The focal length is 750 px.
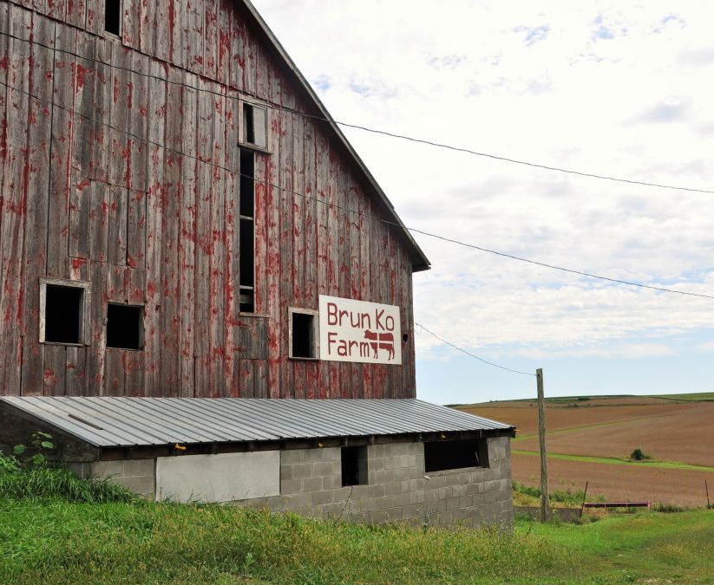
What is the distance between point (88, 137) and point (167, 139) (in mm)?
1910

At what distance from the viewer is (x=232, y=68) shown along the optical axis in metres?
18.3

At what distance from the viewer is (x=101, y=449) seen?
11445mm

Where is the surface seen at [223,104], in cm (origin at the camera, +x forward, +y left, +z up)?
(1798, 320, 450)

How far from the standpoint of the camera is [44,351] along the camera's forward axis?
1401cm

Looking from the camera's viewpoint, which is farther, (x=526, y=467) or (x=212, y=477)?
(x=526, y=467)

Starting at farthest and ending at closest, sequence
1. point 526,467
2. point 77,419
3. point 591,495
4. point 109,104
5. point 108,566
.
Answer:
point 526,467
point 591,495
point 109,104
point 77,419
point 108,566

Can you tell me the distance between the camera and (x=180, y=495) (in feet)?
42.0

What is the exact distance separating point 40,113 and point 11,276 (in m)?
3.27

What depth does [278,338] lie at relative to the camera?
18337 mm

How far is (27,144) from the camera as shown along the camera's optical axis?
1433 centimetres

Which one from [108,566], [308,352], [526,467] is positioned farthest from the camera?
[526,467]

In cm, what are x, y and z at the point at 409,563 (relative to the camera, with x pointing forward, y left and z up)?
(1042, -73, -376)

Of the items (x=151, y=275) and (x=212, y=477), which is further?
(x=151, y=275)

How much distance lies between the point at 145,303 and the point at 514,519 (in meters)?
17.4

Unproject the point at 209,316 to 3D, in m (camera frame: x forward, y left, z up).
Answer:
(16.90, 3.32, -0.55)

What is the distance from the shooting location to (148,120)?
53.7 feet

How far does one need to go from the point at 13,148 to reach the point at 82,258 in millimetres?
2409

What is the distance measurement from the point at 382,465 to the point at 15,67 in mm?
11050

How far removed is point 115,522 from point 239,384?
7375 mm

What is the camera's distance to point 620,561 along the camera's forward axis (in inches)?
594

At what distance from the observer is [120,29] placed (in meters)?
16.1

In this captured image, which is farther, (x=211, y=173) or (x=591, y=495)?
(x=591, y=495)
